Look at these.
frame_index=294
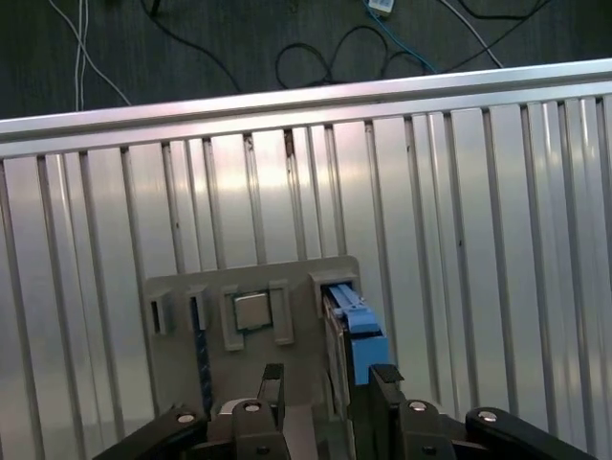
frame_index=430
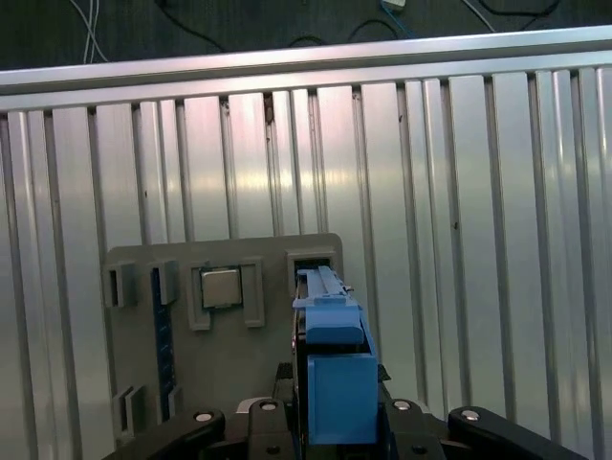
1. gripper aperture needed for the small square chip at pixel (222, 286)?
0.032 m
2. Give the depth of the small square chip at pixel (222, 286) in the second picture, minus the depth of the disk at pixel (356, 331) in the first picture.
0.111 m
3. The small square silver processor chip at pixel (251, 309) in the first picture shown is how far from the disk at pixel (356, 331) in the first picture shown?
0.164 m
